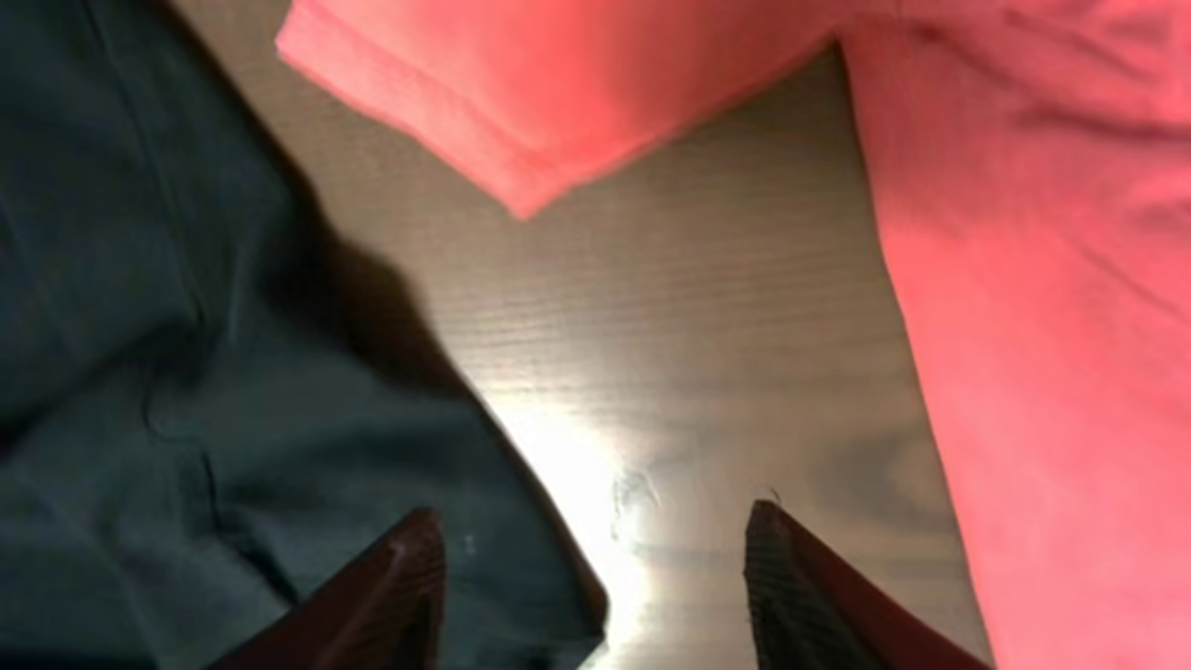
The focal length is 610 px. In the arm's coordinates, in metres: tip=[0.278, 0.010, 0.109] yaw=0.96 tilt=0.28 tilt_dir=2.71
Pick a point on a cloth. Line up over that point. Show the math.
Cloth: at (1024, 93)
Spot straight below the gripper: (609, 378)
Error right in the picture ≈ 0.130 m
Error up in the picture ≈ 0.095 m
Picture right, in the arm's axes = (cos(yaw), sin(yaw)) = (cos(0.96), sin(0.96)) = (0.574, 0.819)
Picture up, in the arm's axes = (-sin(yaw), cos(yaw)) = (-0.819, 0.574)
Move = error right × picture right + error up × picture up = 0.130 × (0.574, 0.819) + 0.095 × (-0.819, 0.574) = (-0.003, 0.161) m
Target = tip + move = (0.278, 0.010) + (-0.003, 0.161) = (0.275, 0.171) m
Distance to move = √((-0.003)² + 0.161²) = 0.161 m
Lined up before moving (within 0.02 m)? 0.161 ≥ 0.02, so no
